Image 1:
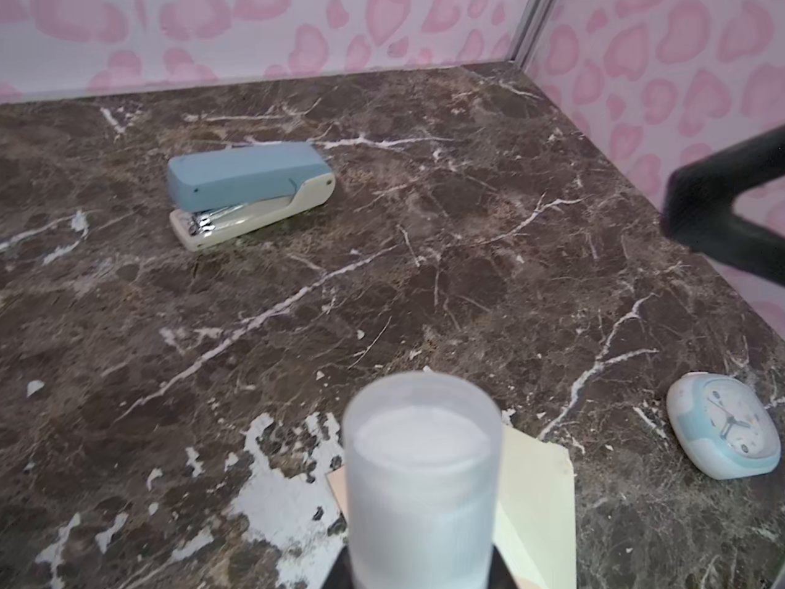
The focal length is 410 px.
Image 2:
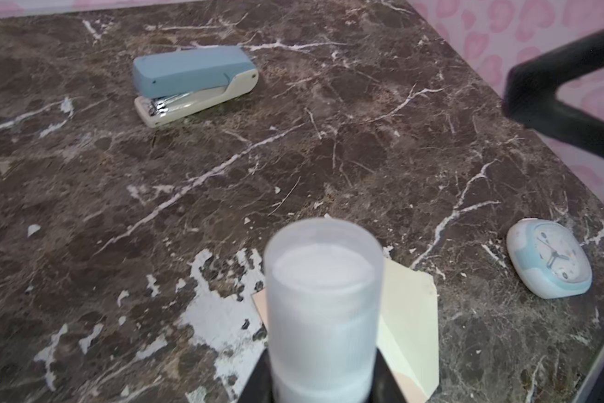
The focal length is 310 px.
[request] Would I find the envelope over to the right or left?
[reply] right
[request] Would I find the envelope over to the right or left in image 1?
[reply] right
